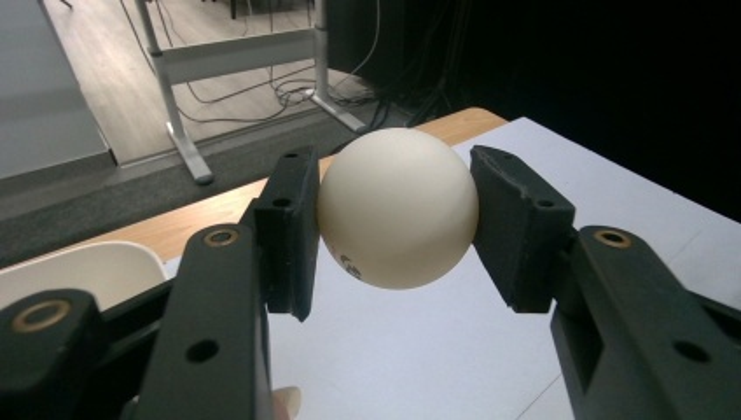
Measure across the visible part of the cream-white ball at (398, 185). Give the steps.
Real span ≈ 4.6 cm
Endpoints: (398, 128), (398, 289)
Span in the image = 289 − 128 = 161 px
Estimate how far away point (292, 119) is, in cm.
201.3
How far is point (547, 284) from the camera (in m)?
0.088
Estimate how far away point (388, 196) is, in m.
0.099
